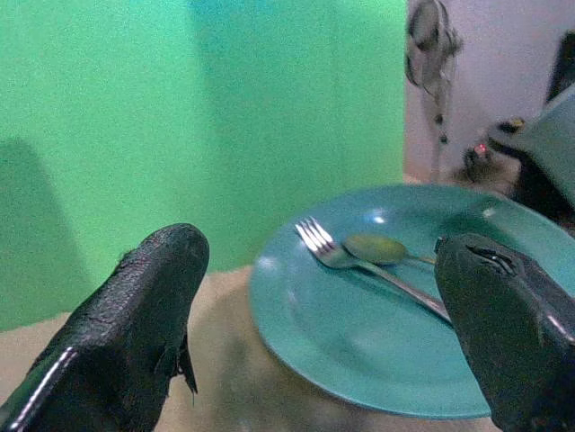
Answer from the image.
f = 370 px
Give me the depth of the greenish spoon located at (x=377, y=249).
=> 11.2 inches
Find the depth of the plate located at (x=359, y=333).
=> 9.1 inches
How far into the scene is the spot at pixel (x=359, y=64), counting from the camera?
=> 15.1 inches
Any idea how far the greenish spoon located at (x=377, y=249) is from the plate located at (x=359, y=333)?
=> 3.0 inches
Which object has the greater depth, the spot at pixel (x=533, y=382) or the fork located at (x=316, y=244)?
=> the fork located at (x=316, y=244)
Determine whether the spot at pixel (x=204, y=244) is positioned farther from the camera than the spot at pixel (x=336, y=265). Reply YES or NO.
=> NO
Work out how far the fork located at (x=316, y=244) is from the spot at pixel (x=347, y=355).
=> 4.1 inches
